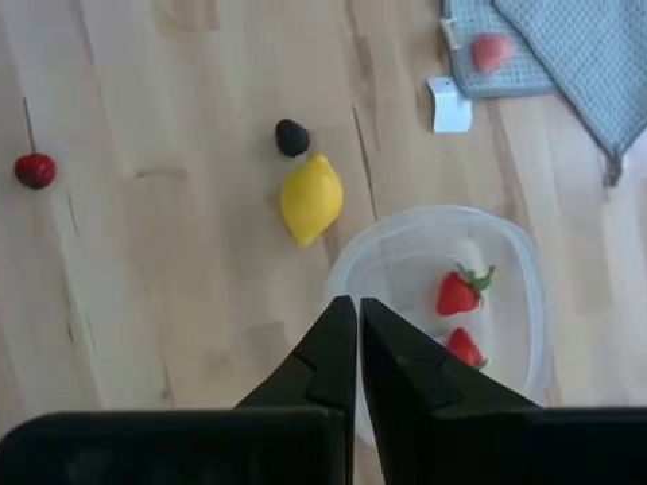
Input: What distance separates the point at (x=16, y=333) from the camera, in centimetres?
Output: Estimated at 28 centimetres.
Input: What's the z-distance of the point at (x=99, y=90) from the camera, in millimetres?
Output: Looks like 296 millimetres.
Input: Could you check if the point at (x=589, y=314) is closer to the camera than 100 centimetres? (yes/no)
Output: Yes.
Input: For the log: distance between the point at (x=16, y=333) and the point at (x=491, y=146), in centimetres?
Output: Close to 38 centimetres.
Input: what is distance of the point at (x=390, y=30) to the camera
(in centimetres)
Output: The point at (x=390, y=30) sits about 35 centimetres away.
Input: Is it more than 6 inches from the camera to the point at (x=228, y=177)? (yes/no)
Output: Yes.
